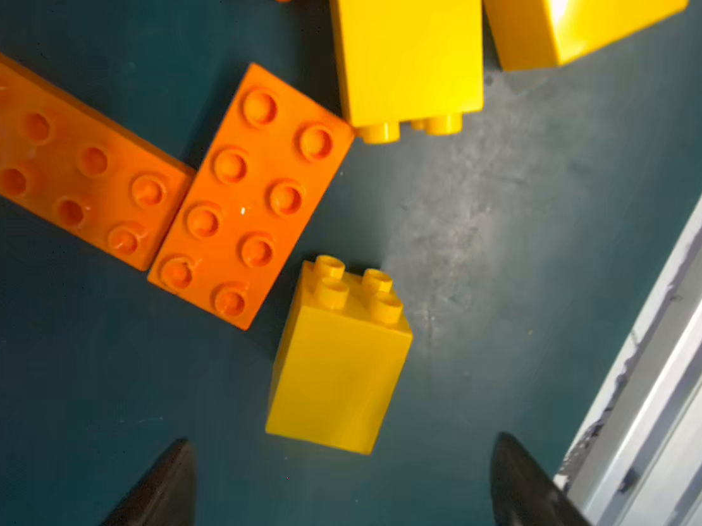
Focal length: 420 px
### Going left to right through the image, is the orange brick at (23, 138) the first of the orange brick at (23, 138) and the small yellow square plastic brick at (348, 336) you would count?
yes

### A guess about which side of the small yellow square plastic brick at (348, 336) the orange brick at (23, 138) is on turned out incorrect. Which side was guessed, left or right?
right

